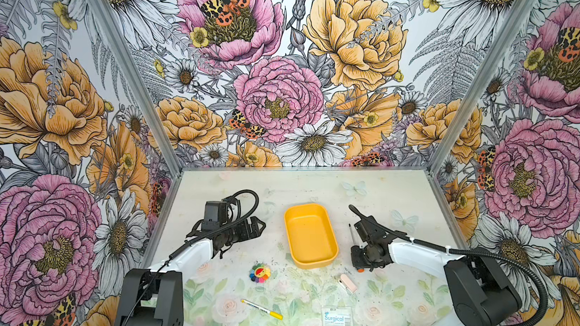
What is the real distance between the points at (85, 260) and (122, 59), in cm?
62.5
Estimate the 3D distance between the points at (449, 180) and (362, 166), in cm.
37.5
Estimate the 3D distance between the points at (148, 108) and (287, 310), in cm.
87.6
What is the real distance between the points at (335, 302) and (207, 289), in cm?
42.0
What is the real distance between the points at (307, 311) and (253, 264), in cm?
24.2
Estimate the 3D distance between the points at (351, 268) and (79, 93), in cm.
95.2
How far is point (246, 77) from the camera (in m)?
0.955
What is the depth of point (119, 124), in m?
0.872
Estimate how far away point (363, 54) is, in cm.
89.9
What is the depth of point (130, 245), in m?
0.926
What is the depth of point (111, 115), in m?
0.837
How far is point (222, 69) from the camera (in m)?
0.927
